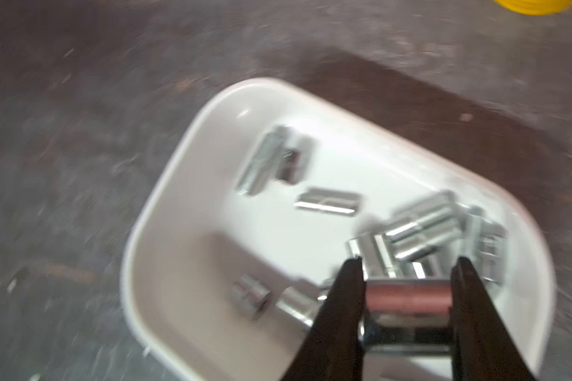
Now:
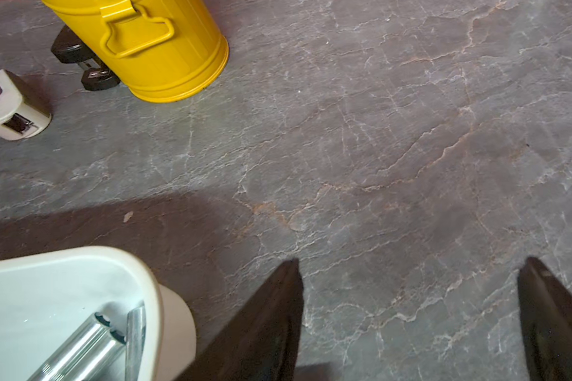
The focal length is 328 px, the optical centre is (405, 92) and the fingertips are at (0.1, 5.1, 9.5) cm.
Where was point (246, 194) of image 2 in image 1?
out of view
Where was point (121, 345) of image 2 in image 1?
[460, 235]
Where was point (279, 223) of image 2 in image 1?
out of view
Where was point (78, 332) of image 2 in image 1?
[433, 203]
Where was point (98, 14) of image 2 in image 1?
out of view
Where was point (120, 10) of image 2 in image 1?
out of view
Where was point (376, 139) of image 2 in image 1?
out of view
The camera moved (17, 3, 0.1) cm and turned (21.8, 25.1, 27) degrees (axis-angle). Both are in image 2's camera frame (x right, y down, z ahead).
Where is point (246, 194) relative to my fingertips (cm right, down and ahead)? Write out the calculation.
Same point in image 1: out of view, so can't triangulate
Depth ≈ 25.0 cm
Right of the camera ≈ -12.1 cm
Down from the camera ≈ 7.3 cm
Offset = (right, down, depth) - fingertips = (-12.1, 7.3, 25.0) - (0.1, 5.1, 9.5) = (-12.2, 2.2, 15.5) cm
Would the fingertips close on that exact spot? no
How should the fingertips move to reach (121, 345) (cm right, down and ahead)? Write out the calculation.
Same point in image 1: (460, 235)
Lens distortion: small
Without the rotation = (460, 235) rotated by (-21.8, -25.1, -27) degrees = (422, 393)
Shift in x = 422 - 121 = 301 px
Pixels from centre = 422 - 405 = 17 px
Depth = (focal length × move right - pixels from centre × move ahead) / shift = (328 × 17 - 17 × 0.1) / 301 = (5576 - 1.7) / 301 = 5574.3 / 301 = 18.5 cm
Right of the camera ≈ -16.1 cm
Down from the camera ≈ 13.4 cm
Offset = (right, down, depth) - fingertips = (-16.1, 13.4, 18.5) - (0.1, 5.1, 9.5) = (-16.2, 8.3, 9.0) cm
Would the fingertips close on that exact spot? no
